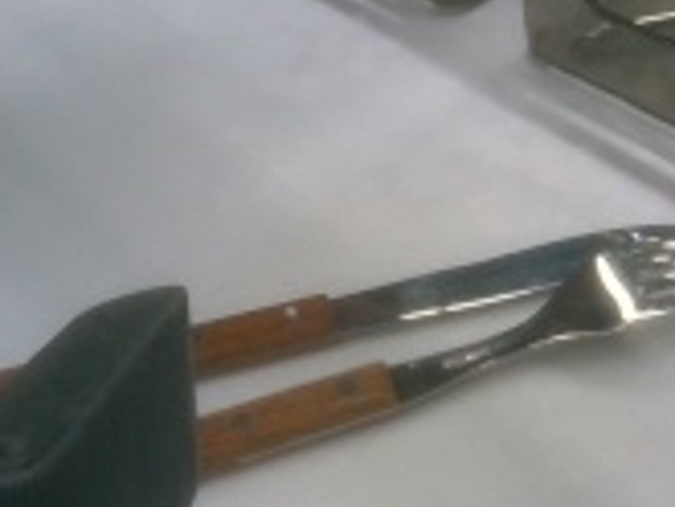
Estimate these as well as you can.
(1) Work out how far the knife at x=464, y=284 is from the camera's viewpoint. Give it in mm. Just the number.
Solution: 239
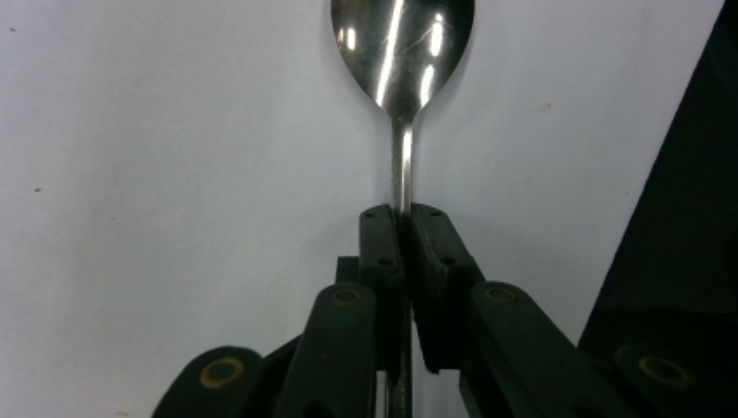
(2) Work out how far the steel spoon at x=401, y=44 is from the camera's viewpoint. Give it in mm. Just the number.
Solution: 86
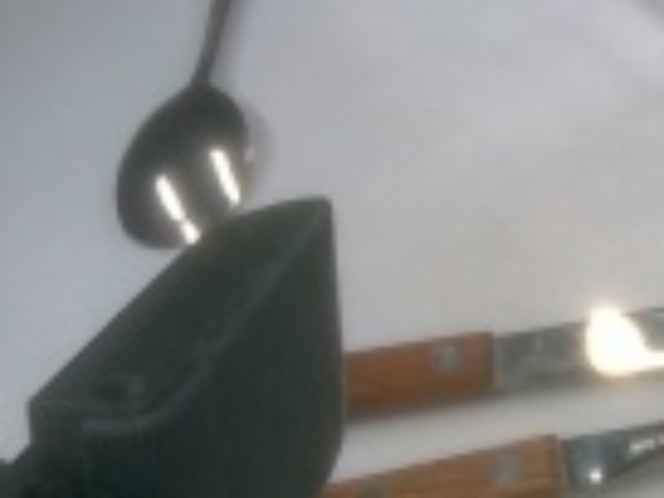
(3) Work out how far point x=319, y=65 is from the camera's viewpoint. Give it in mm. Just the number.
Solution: 315
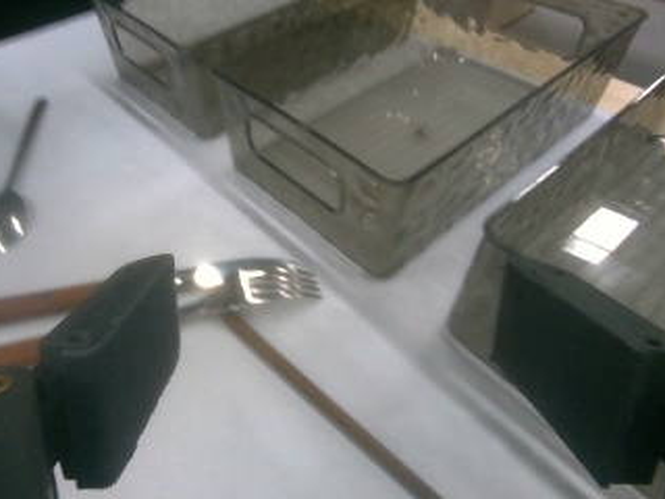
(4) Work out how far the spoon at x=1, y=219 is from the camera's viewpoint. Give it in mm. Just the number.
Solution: 287
